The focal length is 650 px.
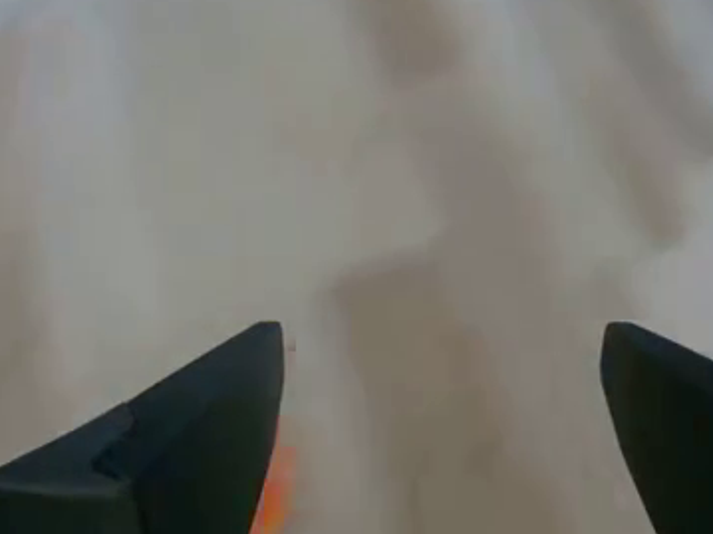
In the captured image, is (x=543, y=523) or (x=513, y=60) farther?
(x=513, y=60)

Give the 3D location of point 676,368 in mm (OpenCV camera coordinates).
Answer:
(43, 14, 84)

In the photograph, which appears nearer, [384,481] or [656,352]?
[656,352]

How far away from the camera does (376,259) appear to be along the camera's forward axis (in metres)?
0.22

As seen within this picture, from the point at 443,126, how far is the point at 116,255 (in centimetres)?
12.7

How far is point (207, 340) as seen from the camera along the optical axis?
0.21 metres

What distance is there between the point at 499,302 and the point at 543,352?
0.070 ft

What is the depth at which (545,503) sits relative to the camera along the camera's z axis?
0.19 m

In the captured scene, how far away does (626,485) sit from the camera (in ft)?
0.62

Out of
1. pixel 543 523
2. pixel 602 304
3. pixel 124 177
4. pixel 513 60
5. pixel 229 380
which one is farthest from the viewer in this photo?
pixel 513 60

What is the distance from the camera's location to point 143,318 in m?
0.21

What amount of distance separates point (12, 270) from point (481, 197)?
162 mm

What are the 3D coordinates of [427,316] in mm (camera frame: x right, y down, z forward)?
(24, 16, 212)

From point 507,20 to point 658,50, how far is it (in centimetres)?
6.5

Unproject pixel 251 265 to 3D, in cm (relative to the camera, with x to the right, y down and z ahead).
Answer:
(-3.5, -0.1, 22.0)

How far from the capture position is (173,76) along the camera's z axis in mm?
253

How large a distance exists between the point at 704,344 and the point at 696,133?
0.09 meters

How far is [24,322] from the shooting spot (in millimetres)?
212

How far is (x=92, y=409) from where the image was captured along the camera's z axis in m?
0.20

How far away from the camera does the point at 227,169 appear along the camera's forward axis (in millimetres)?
236

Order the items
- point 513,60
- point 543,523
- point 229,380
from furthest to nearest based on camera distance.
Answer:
point 513,60
point 543,523
point 229,380

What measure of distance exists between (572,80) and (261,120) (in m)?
0.13
